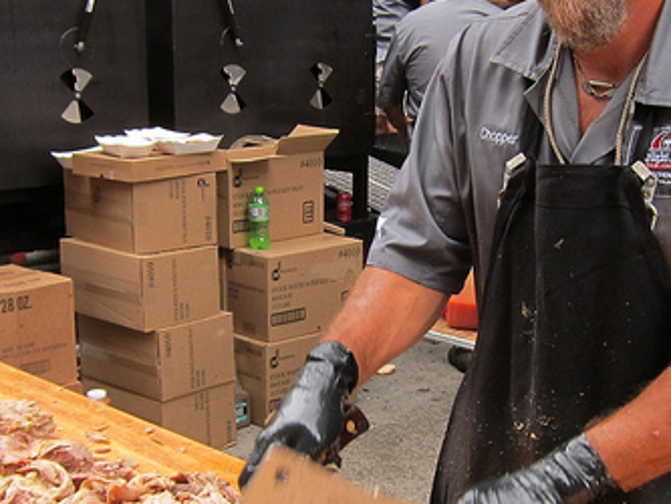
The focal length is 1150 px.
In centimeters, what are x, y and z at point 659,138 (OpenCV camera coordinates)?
(59, -21, 212)

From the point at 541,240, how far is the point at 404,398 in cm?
441

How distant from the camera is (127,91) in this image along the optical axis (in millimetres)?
5837

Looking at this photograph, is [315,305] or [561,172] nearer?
[561,172]

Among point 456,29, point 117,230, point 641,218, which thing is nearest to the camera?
point 641,218

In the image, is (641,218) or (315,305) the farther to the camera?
(315,305)

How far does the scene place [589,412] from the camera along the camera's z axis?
2213 millimetres

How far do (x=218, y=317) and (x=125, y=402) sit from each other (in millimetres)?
629

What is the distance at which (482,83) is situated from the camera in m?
2.44

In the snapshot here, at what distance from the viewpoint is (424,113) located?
2.53m

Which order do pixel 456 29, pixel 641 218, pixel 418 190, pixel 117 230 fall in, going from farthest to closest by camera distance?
pixel 456 29 → pixel 117 230 → pixel 418 190 → pixel 641 218

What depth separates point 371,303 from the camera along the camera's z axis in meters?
2.50

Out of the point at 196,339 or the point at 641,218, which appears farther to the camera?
the point at 196,339

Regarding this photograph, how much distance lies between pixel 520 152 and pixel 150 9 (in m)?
3.93

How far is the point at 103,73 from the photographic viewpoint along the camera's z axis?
5699mm

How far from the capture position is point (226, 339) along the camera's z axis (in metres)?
5.77

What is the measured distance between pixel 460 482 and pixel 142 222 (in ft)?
10.4

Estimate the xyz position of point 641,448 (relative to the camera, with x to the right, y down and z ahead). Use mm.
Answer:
(523, 336, 1955)

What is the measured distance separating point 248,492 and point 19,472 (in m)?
0.84

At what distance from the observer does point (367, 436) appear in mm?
5934

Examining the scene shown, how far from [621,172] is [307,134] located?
4.24 metres

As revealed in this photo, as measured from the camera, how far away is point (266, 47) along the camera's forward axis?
6357mm

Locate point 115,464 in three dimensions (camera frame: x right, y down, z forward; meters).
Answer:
(-0.50, 0.49, 2.62)
